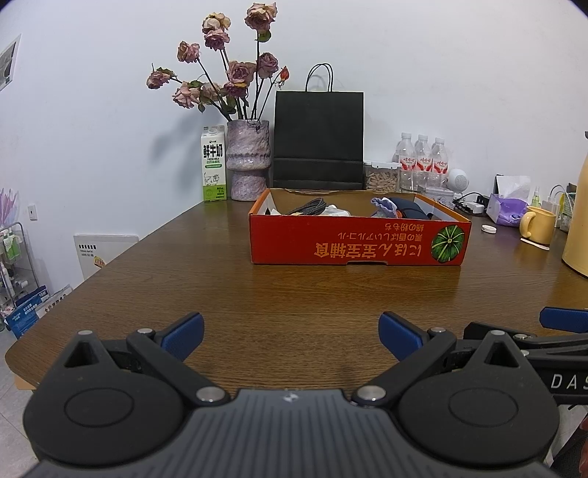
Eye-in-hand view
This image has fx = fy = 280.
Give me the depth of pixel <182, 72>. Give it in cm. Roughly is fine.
76cm
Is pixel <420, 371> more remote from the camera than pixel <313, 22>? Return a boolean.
False
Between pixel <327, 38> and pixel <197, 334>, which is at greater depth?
Pixel <327, 38>
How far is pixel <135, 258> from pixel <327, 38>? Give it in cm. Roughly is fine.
84cm
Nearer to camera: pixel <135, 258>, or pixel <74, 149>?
Pixel <135, 258>
